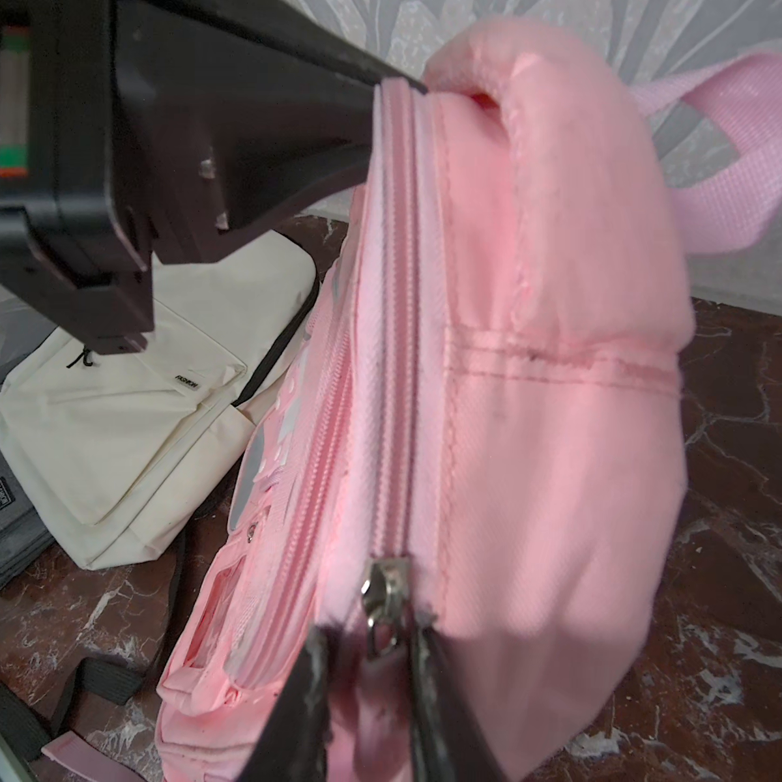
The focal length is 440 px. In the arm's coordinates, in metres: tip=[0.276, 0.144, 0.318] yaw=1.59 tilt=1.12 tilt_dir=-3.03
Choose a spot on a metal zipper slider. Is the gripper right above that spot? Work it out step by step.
Metal zipper slider: pixel (384, 590)
Going straight down, the gripper lands at: (370, 644)
Gap right in the picture ≈ 0.007 m
Gap up in the picture ≈ 0.004 m
Picture right, in the arm's axes = (cos(yaw), sin(yaw)) = (cos(1.59), sin(1.59)) = (-0.019, 1.000)
Picture up, in the arm's axes = (-sin(yaw), cos(yaw)) = (-1.000, -0.019)
Move = gap right · picture right + gap up · picture up = 0.007 · (-0.019, 1.000) + 0.004 · (-1.000, -0.019) = (-0.004, 0.007) m
Target = tip + move = (0.276, 0.144) + (-0.004, 0.007) = (0.272, 0.151) m
Length of the move = √((-0.004)² + 0.007²) = 0.008 m
Lined up (within 0.02 m)? 0.008 < 0.02, so yes
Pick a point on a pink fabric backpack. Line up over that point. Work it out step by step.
Pink fabric backpack: pixel (467, 441)
Going straight down, the gripper lands at: (370, 644)
Gap right in the picture ≈ 0.025 m
Gap up in the picture ≈ 0.027 m
Picture right, in the arm's axes = (cos(yaw), sin(yaw)) = (cos(1.59), sin(1.59)) = (-0.019, 1.000)
Picture up, in the arm's axes = (-sin(yaw), cos(yaw)) = (-1.000, -0.019)
Move = gap right · picture right + gap up · picture up = 0.025 · (-0.019, 1.000) + 0.027 · (-1.000, -0.019) = (-0.027, 0.024) m
Target = tip + move = (0.276, 0.144) + (-0.027, 0.024) = (0.249, 0.168) m
Length of the move = √((-0.027)² + 0.024²) = 0.036 m
Lined up to begin with (within 0.02 m)? 0.036 ≥ 0.02, so no
